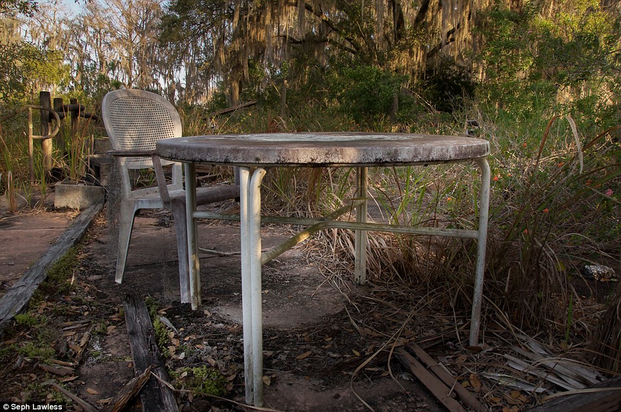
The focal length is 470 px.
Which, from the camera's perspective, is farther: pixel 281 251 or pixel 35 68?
pixel 35 68

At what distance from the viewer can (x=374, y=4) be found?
1220 cm

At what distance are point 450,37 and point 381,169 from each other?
9.46 m

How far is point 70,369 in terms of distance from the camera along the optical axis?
5.39 feet

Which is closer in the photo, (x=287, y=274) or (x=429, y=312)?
(x=429, y=312)

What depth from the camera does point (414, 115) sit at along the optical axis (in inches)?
337

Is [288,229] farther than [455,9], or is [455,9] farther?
[455,9]

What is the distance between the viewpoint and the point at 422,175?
143 inches

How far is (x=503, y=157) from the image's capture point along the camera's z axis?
11.7 feet

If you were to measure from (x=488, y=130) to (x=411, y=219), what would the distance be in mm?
2678

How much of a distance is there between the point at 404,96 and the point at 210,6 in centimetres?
701

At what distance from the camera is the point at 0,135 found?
441 centimetres

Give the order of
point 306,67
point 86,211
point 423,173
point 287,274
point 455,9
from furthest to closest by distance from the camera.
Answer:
point 306,67, point 455,9, point 86,211, point 423,173, point 287,274

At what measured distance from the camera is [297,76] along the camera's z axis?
1339 cm

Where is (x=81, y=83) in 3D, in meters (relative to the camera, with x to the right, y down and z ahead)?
(-5.49, -2.94, 11.29)

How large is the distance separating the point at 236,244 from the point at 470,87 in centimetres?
1058

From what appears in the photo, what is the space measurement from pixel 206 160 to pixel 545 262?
4.70ft

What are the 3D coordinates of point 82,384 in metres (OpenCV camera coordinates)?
(-0.76, 0.60, 1.57)

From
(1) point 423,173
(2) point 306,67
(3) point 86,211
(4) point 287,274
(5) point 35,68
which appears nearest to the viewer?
(4) point 287,274

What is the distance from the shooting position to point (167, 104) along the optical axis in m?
2.94

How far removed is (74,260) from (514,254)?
96.9 inches

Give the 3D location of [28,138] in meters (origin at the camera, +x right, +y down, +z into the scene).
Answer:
(-2.77, -0.67, 4.62)

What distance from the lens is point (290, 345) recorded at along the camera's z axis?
1.86 metres
